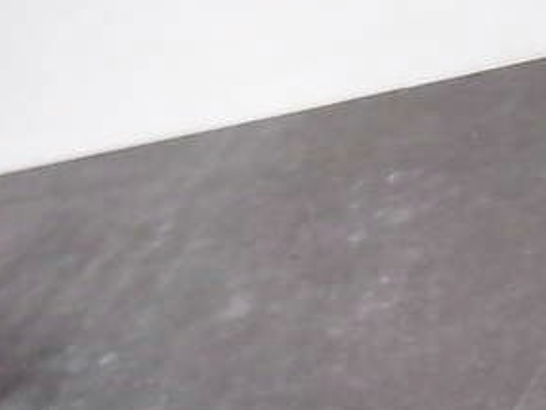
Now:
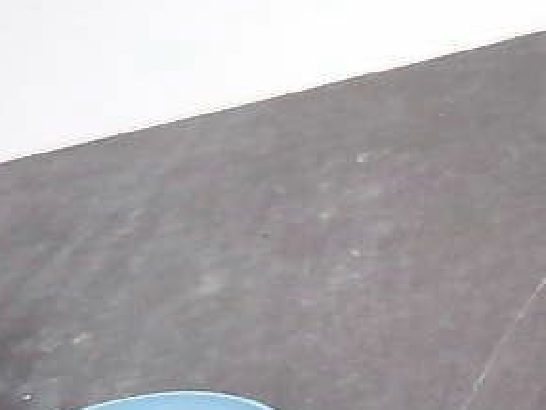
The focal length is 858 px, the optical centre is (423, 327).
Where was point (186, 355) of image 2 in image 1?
[212, 382]
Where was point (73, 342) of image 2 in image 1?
[100, 363]
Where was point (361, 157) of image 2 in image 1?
[392, 177]
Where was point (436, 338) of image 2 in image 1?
[464, 376]
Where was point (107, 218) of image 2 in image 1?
[137, 232]
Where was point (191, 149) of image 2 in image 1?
[222, 162]
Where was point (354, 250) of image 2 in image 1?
[383, 277]
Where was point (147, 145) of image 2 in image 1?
[178, 156]
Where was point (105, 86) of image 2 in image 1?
[138, 95]
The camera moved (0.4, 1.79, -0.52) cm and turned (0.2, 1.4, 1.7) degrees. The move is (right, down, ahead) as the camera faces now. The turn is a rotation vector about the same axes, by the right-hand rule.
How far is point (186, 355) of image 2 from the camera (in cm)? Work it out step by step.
Same point in image 1: (212, 382)
Lens distortion: small
Corrected for the turn = (212, 382) rotated by (-0.2, -1.4, -1.7) degrees = (191, 392)
Disparity in y = 392 − 355 = 37 px
Pixels from centre = 392 − 327 = 65 px
Depth = (focal length × move down − pixels from centre × move ahead) ÷ disparity = (858 × 1.79 − 65 × (-0.52)) ÷ 37 = (1535.82 − (-33.8)) ÷ 37 = 1569.62 ÷ 37 = 42.4 cm
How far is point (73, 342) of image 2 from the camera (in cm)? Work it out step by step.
Same point in image 1: (100, 363)
Lens distortion: small
Corrected for the turn = (100, 363) rotated by (-0.2, -1.4, -1.7) degrees = (77, 376)
Disparity in y = 376 − 342 = 34 px
Pixels from centre = 376 − 327 = 49 px
Depth = (focal length × move down − pixels from centre × move ahead) ÷ disparity = (858 × 1.79 − 49 × (-0.52)) ÷ 34 = (1535.82 − (-25.48)) ÷ 34 = 1561.3 ÷ 34 = 45.9 cm
